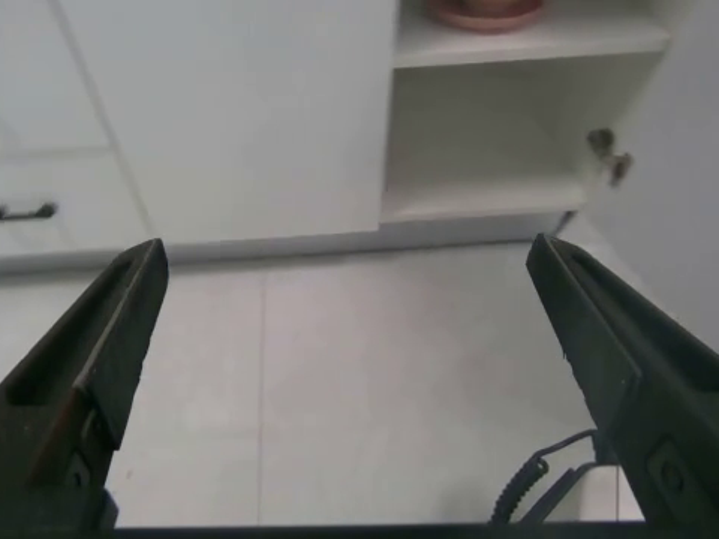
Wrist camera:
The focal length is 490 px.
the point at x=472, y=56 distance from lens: 66.6 cm
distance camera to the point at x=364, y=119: 70.0 cm
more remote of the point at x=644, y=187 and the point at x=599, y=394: The point at x=644, y=187
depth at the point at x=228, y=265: 93.6 cm
